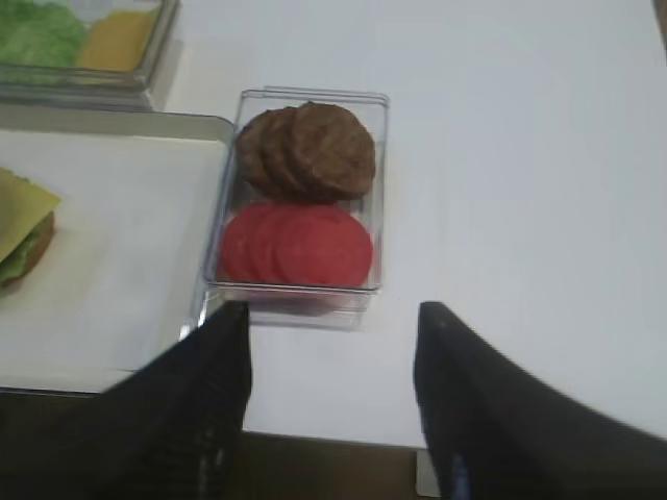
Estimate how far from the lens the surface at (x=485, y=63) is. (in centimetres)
54.0 centimetres
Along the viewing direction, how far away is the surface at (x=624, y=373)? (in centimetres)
38.7 centimetres
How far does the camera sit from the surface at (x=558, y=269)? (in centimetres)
42.7 centimetres
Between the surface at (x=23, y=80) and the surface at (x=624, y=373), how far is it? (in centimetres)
56.5 centimetres
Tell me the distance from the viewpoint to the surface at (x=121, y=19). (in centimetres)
49.8 centimetres
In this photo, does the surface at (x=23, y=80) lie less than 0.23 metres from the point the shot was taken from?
No
